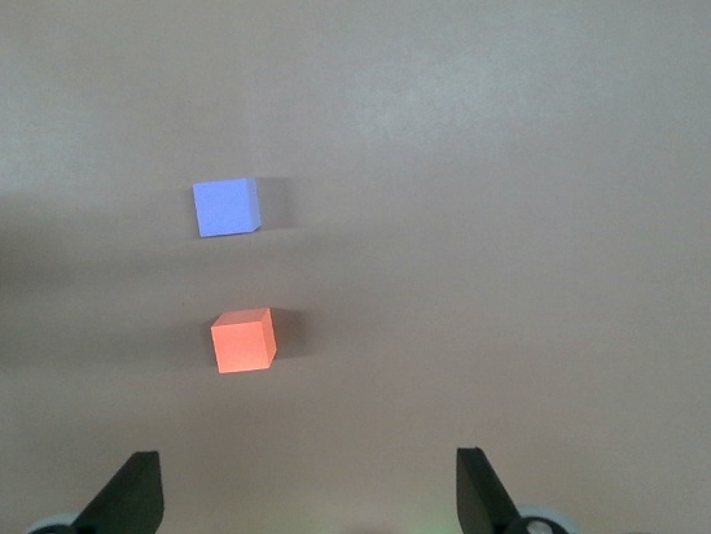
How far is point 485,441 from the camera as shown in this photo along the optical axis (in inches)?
26.83

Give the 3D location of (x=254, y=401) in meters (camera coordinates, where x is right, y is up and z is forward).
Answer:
(-0.137, -0.181, 0.671)

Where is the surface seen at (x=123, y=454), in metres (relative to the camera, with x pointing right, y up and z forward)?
(-0.327, -0.263, 0.688)

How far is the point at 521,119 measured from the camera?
592 mm

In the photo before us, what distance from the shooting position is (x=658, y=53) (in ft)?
1.89

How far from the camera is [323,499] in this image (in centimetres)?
70.3

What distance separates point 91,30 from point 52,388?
46.3cm

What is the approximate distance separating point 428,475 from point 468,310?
0.799 feet

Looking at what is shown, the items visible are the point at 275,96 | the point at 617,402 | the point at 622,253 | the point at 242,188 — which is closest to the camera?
the point at 242,188

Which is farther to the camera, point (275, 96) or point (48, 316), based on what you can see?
point (48, 316)

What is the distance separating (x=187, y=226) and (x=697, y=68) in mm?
625

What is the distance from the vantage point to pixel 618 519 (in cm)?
70.7

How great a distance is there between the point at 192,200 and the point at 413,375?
361 millimetres

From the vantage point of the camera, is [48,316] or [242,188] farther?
[48,316]

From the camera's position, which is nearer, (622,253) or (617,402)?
(622,253)

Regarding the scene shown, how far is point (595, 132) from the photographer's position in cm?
59.5

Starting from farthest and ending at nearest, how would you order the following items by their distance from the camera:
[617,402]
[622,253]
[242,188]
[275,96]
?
[617,402] > [622,253] > [275,96] > [242,188]

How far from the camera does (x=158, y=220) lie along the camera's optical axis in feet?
2.03

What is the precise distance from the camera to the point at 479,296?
25.11 inches

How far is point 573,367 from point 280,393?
1.271 feet

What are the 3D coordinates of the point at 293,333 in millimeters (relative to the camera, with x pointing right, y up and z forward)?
(-81, -87, 650)

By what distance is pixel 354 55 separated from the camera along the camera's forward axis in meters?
0.58

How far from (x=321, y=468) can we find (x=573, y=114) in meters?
0.56
